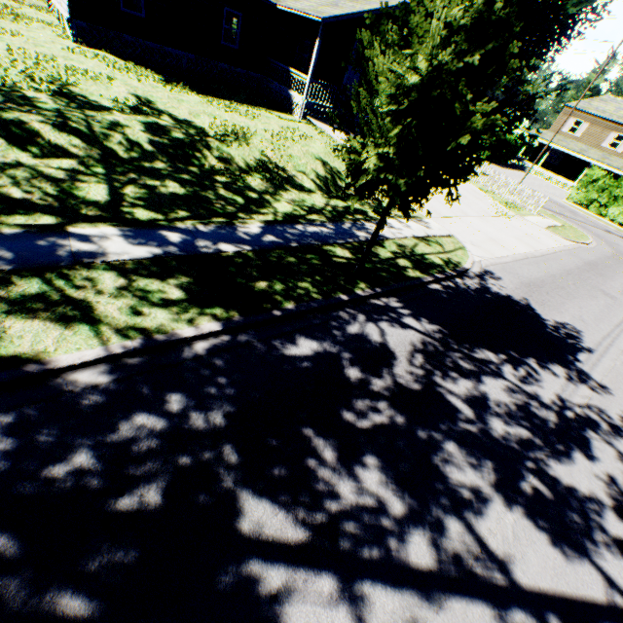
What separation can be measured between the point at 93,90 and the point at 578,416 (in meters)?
16.5

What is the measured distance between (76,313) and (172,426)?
7.53ft

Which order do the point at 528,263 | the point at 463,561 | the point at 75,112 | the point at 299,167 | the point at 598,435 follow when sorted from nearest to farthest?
the point at 463,561, the point at 598,435, the point at 75,112, the point at 299,167, the point at 528,263

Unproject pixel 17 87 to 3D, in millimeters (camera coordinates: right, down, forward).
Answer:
(-8308, -6331, 8789)

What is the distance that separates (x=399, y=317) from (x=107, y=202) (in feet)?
23.4

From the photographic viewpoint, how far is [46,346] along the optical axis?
404 centimetres

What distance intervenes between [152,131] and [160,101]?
122 inches

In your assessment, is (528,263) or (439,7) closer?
(439,7)

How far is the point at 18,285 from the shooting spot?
4.59 meters

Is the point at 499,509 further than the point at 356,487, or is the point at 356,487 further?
the point at 499,509

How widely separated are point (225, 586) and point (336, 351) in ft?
11.7

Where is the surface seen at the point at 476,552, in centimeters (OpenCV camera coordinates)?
(203, 296, 383)

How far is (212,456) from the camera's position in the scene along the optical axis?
3.76 meters

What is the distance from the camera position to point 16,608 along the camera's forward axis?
247 centimetres

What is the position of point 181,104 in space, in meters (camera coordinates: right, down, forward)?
(-5.09, -8.10, 12.20)

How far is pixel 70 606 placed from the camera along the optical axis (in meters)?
2.56

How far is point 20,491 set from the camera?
9.87 ft

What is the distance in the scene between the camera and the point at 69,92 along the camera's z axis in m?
9.66

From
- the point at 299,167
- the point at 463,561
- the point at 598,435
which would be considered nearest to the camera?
the point at 463,561

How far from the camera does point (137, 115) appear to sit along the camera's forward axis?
10.2 m

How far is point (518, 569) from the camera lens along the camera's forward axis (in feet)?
12.5

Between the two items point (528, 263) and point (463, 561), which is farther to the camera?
point (528, 263)

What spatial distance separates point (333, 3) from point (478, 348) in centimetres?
2014
